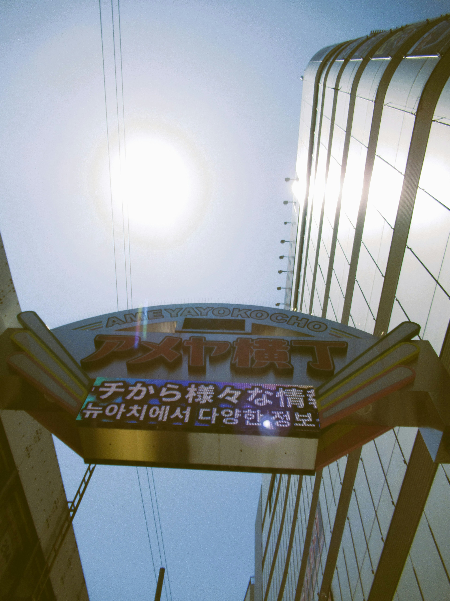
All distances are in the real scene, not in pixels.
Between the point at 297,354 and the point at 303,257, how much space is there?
22.1 meters

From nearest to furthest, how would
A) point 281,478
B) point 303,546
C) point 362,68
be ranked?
point 362,68
point 303,546
point 281,478

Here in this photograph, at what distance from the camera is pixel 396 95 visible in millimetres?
11070

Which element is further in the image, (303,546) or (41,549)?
(303,546)

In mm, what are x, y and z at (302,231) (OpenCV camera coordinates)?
(6425, -5682, 29672)

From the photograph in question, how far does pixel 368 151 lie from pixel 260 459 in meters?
11.8

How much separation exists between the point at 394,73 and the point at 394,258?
6.20m

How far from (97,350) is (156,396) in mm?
2517

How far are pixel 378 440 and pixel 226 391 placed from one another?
230 inches

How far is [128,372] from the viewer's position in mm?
8617

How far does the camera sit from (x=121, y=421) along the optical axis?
6754mm

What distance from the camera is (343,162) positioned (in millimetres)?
17203

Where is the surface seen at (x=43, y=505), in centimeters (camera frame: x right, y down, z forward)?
(-519, 587, 1032)

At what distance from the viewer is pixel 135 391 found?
739 centimetres

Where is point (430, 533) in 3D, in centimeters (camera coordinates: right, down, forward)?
(424, 479, 743)

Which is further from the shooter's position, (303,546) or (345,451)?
(303,546)

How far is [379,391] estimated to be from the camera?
6977 millimetres

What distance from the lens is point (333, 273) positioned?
18.3 m

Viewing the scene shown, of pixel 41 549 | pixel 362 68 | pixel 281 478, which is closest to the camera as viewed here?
pixel 41 549

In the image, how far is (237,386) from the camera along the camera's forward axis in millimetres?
7512

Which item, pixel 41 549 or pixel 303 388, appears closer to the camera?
pixel 303 388

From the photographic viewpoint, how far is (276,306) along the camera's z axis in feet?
145

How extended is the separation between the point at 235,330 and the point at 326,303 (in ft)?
33.3
